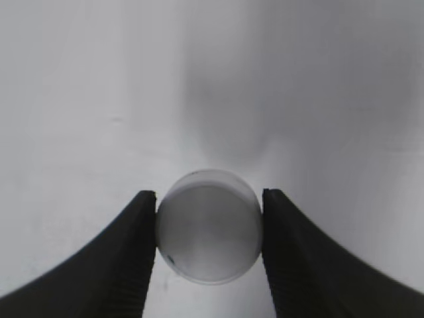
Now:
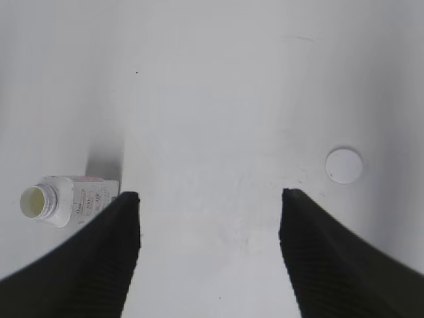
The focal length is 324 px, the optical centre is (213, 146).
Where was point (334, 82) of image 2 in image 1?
out of view
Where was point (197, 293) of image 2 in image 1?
out of view
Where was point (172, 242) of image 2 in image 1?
out of view
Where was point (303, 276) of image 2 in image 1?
on the gripper
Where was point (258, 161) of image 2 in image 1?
[57, 157]
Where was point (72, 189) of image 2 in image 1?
out of view
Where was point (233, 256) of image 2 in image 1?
out of view
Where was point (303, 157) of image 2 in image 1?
[151, 146]
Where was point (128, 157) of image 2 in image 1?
out of view
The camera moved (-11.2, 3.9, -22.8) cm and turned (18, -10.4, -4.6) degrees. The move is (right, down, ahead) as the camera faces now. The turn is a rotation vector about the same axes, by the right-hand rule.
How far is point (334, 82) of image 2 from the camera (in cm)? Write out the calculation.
Match in image 1: out of view, so can't triangulate
Depth by eye ≈ 38.8 cm
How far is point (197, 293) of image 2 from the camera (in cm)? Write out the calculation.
Match in image 1: out of view, so can't triangulate
Depth by eye ≈ 42.1 cm
